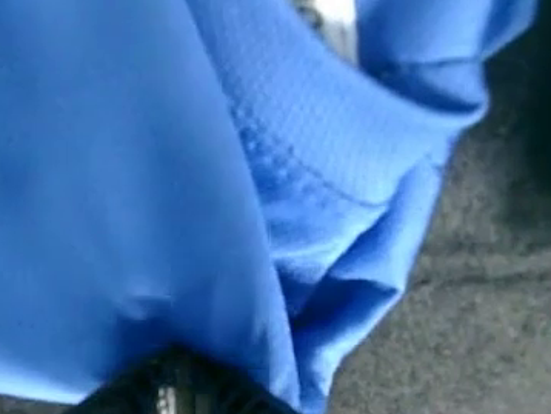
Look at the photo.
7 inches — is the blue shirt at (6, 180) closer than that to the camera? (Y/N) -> Y.
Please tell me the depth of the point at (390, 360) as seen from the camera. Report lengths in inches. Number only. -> 5.7
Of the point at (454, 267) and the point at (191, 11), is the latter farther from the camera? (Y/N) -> N.
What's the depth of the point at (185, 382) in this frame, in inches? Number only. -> 4.6
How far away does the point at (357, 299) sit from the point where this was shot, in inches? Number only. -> 4.8
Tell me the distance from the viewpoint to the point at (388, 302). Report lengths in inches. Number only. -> 4.9
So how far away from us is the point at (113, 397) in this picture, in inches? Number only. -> 4.3
